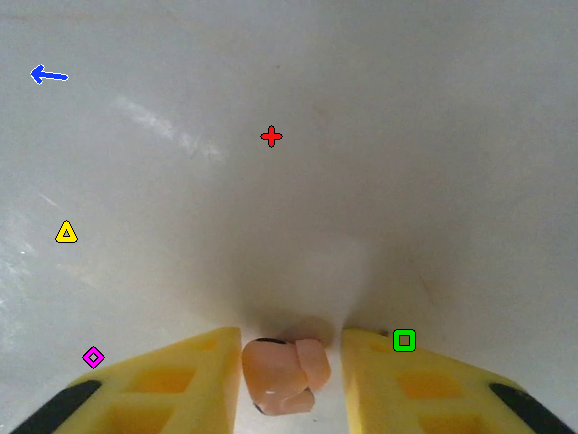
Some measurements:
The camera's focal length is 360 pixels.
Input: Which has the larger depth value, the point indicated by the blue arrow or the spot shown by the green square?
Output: spot shown by the green square
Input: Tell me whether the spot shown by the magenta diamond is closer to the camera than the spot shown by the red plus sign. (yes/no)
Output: no
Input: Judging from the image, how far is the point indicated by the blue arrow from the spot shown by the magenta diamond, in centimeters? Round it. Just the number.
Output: 9
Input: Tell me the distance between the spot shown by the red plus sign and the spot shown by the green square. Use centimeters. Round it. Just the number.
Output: 6
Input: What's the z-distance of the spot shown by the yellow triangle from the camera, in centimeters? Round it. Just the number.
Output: 9
